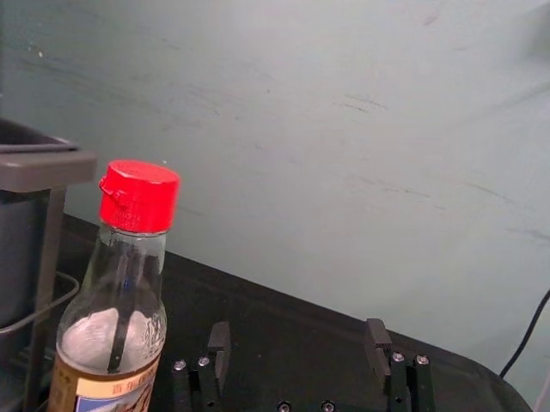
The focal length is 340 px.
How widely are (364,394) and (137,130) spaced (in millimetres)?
662

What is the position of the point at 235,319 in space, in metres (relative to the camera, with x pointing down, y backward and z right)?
(0.118, -0.353, -0.040)

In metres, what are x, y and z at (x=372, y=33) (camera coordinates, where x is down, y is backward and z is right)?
(-0.320, -0.621, 0.181)

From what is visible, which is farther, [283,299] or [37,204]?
[283,299]

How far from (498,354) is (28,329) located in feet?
2.861

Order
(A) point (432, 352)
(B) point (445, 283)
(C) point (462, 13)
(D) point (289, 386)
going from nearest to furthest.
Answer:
(D) point (289, 386)
(A) point (432, 352)
(C) point (462, 13)
(B) point (445, 283)

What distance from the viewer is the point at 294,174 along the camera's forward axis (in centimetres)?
70.5

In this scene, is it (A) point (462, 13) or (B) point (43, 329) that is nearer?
(B) point (43, 329)

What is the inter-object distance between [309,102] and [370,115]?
12.1 cm

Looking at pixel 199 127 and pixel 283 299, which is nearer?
pixel 283 299

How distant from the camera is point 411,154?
2.164 ft

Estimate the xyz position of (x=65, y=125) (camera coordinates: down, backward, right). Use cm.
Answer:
(-18.2, -75.1, -46.7)

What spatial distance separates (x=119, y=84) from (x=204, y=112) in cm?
19.5

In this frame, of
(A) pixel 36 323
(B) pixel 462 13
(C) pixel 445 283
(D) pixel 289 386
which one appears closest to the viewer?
(A) pixel 36 323

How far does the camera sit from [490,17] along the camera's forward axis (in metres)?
0.584

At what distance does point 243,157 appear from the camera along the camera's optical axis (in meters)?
0.712

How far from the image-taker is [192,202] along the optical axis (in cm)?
75.0

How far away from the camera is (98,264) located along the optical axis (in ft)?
0.461

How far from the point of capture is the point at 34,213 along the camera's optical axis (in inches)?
6.09

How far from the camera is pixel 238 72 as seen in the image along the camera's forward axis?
2.214 ft

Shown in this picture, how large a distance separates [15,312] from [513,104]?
2.480 ft

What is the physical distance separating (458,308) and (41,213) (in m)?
0.785

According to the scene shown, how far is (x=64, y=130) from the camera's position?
2.475 feet
